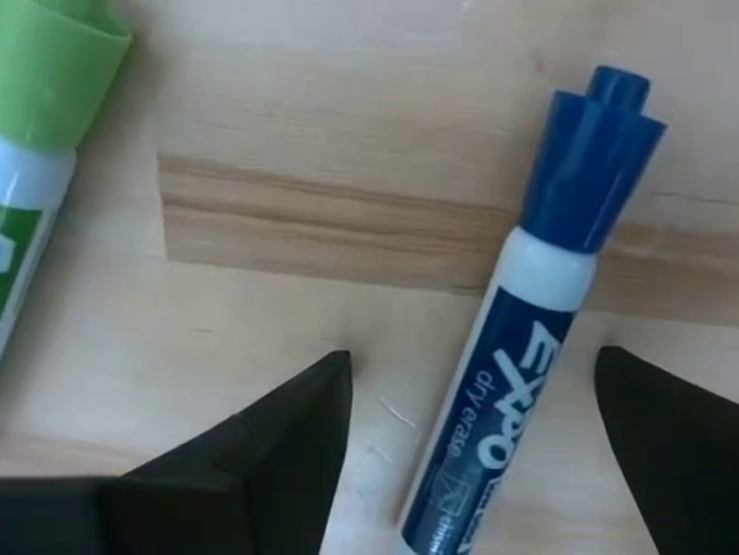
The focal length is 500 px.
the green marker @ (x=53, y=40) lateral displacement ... 6.6 cm to the left
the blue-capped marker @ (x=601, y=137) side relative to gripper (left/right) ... right
